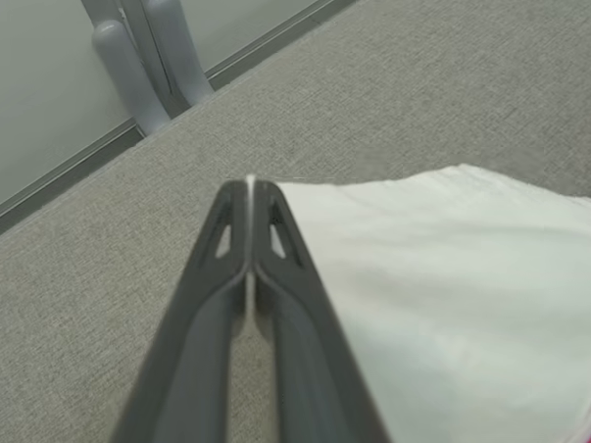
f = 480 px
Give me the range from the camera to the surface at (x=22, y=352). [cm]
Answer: ~21.6 cm
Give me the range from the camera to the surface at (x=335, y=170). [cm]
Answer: ~25.8 cm
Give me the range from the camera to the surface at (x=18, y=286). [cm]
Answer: ~23.2 cm
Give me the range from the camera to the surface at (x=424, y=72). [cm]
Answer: ~29.1 cm
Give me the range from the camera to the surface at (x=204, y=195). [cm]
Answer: ~25.2 cm
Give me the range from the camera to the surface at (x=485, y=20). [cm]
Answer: ~31.1 cm
